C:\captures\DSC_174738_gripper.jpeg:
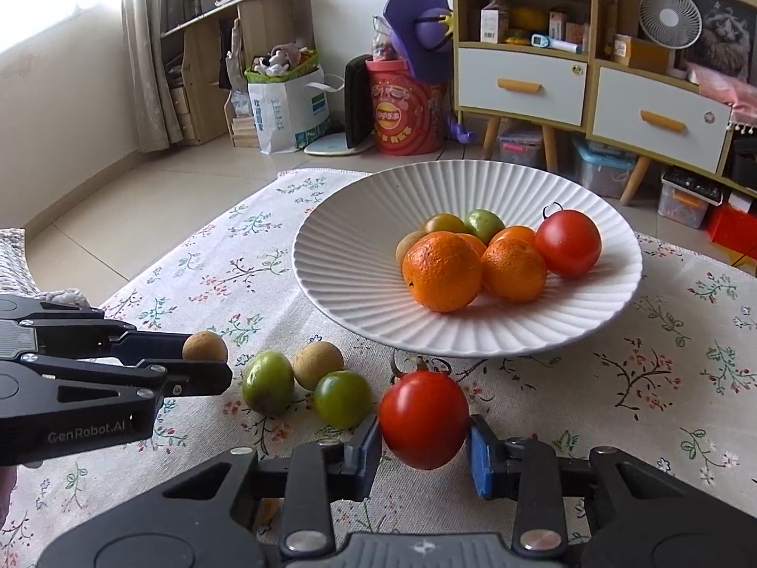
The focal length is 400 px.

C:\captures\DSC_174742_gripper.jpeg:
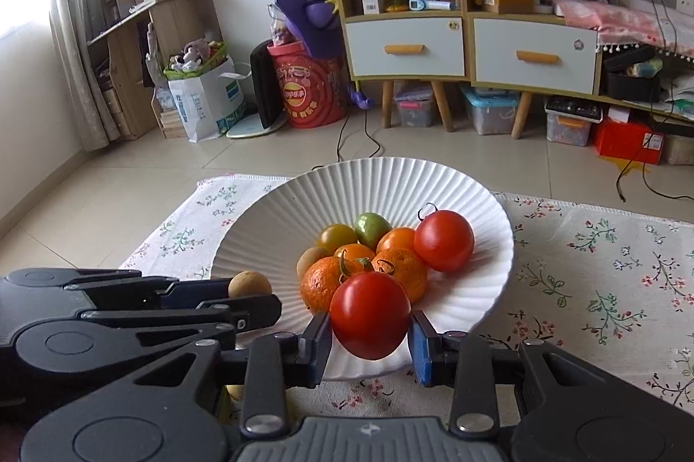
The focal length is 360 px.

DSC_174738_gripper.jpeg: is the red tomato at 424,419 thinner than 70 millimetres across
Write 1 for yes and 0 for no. 1
